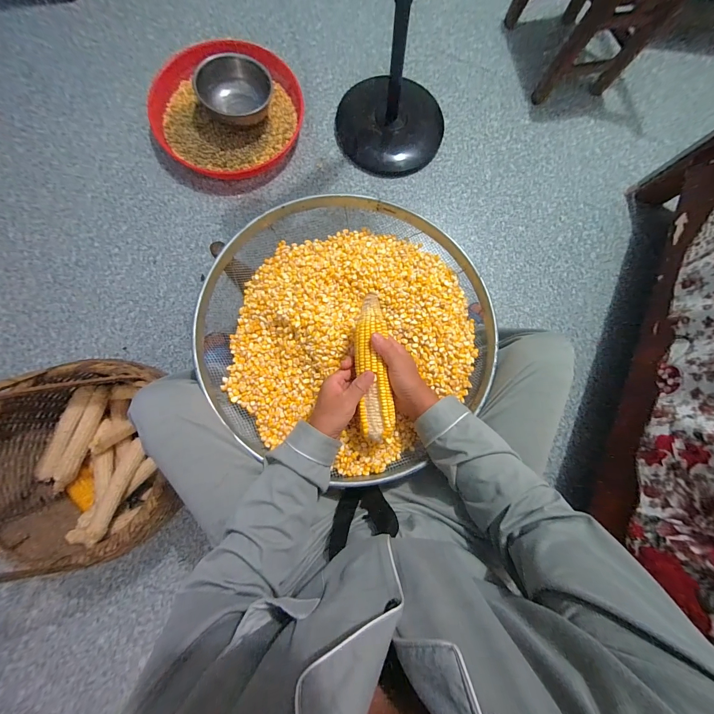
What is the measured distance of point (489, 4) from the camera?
3.565ft

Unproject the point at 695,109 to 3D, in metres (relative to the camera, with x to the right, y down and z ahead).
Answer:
(1.196, -0.875, 1.061)

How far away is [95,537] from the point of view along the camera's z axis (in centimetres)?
58.5

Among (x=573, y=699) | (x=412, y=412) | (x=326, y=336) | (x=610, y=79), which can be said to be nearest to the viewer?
(x=573, y=699)

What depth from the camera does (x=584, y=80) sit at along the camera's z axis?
3.344ft

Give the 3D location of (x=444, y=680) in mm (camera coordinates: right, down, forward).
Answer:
(51, 189, 175)

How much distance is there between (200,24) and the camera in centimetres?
104.0

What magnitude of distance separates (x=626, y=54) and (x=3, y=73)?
201.3cm

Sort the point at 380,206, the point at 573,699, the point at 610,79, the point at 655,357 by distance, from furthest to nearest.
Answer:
the point at 610,79, the point at 655,357, the point at 380,206, the point at 573,699

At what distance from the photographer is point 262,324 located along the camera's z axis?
54.6cm

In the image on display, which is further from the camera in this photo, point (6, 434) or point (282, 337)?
point (6, 434)

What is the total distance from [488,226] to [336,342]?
0.78m

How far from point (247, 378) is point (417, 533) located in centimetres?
35.6

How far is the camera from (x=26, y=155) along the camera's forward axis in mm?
948

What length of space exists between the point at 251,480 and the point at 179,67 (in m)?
1.31

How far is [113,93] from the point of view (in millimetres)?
991

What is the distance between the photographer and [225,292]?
921mm

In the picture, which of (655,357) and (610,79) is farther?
(610,79)

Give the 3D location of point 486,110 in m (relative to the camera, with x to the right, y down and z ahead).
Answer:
(0.447, -0.851, 1.034)

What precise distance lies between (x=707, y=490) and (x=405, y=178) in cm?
106.8

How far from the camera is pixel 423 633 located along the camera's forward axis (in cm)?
22.5

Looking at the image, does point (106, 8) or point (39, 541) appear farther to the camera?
point (106, 8)

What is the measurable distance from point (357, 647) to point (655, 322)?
99.5 cm
